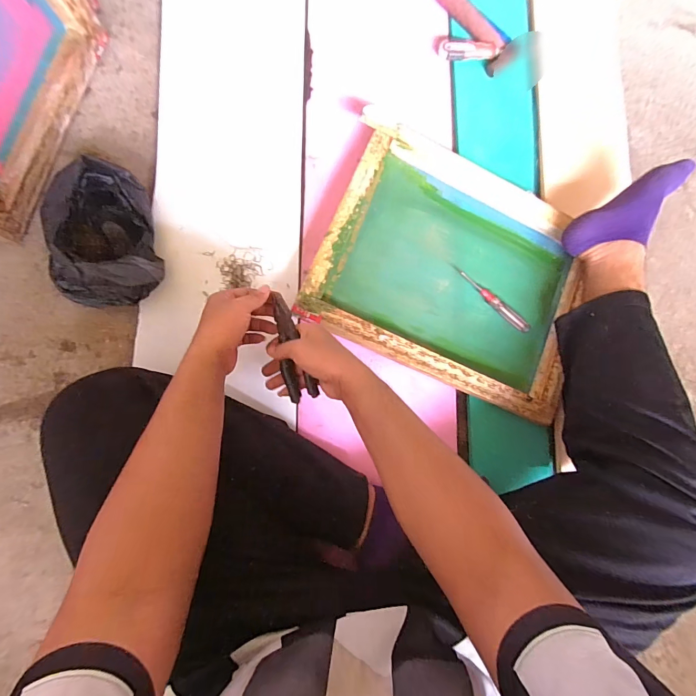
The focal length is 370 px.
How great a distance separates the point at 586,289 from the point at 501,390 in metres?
0.23

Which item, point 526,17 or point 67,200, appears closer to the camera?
point 67,200

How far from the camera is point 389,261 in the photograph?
631mm

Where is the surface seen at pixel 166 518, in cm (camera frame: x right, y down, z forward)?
(-16.6, 15.6, 34.2)

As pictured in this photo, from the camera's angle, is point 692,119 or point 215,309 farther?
point 692,119

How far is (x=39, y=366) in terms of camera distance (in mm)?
550

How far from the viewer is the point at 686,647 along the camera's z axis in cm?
64.3

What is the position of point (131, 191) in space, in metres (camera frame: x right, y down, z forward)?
(-0.315, -0.228, 0.543)

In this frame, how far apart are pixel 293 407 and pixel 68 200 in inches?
16.30

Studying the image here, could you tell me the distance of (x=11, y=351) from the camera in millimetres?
544

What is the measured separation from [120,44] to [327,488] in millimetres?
775

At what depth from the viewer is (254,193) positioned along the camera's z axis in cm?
62.7

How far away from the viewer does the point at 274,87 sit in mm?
638

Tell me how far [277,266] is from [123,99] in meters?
0.36

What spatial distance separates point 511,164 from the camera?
715mm

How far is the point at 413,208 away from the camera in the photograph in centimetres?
64.4

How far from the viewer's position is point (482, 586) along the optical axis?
319 millimetres

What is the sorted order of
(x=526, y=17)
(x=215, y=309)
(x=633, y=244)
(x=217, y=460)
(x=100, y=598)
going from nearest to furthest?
(x=100, y=598), (x=217, y=460), (x=215, y=309), (x=633, y=244), (x=526, y=17)

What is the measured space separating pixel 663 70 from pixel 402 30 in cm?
55.5

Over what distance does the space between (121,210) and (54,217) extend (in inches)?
3.17

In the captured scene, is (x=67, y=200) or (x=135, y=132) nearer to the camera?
(x=67, y=200)

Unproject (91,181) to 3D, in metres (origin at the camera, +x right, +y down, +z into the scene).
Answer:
(-0.350, -0.227, 0.509)

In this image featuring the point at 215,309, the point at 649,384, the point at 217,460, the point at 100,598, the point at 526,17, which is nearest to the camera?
the point at 100,598
